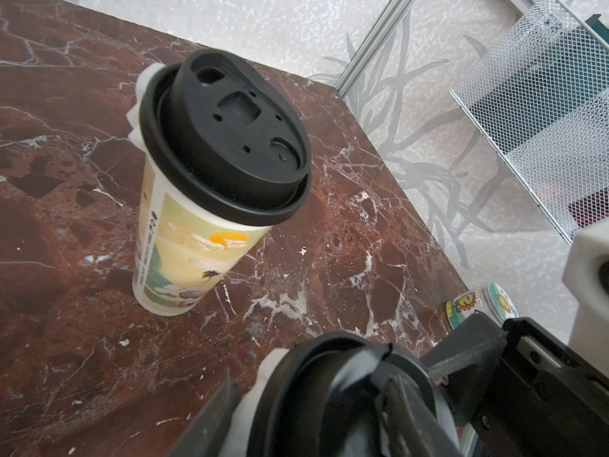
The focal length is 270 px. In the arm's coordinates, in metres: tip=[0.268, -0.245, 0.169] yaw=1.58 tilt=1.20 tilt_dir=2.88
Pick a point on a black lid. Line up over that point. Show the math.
Black lid: pixel (224, 133)
Where the gripper would land: (312, 394)
Offset right in the image ≈ -0.053 m
Offset up in the image ≈ 0.088 m
Image right, in the arm's axes = (cos(yaw), sin(yaw)) = (cos(1.58), sin(1.58)) = (-0.009, 1.000)
Image up, in the arm's axes = (-sin(yaw), cos(yaw)) = (-1.000, -0.009)
Move = offset right × image right + offset up × image up = -0.053 × (-0.009, 1.000) + 0.088 × (-1.000, -0.009) = (-0.088, -0.054) m
Target = tip + move = (0.268, -0.245) + (-0.088, -0.054) = (0.180, -0.299) m
Length of the move = √((-0.088)² + (-0.054)²) = 0.103 m
Already lined up (within 0.02 m)? 0.103 ≥ 0.02, so no
